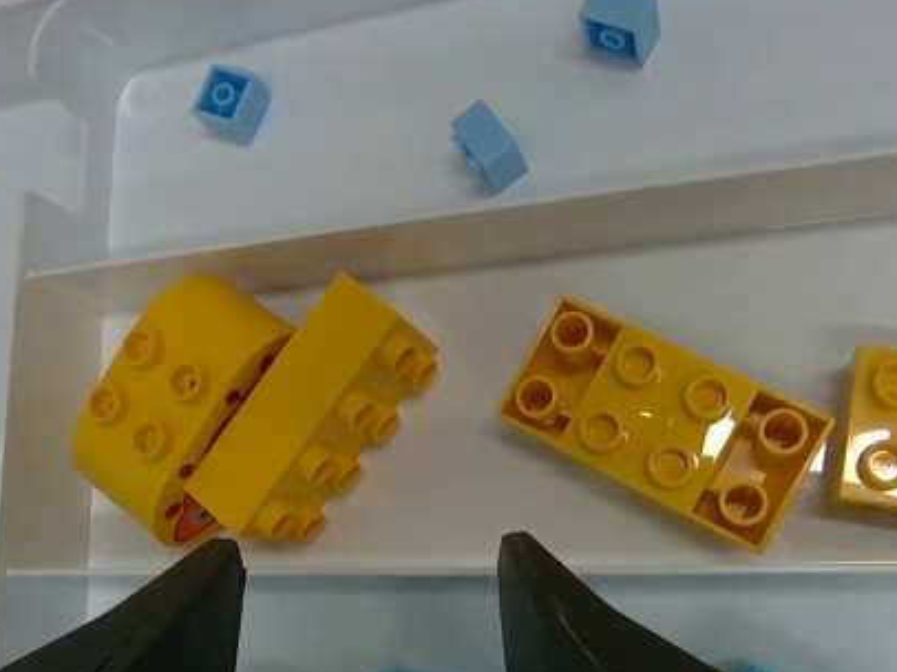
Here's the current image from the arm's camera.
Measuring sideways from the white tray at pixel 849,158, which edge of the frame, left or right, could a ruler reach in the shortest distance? Right
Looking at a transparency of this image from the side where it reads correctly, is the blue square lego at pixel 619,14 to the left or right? Right
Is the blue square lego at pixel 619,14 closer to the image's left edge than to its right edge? No
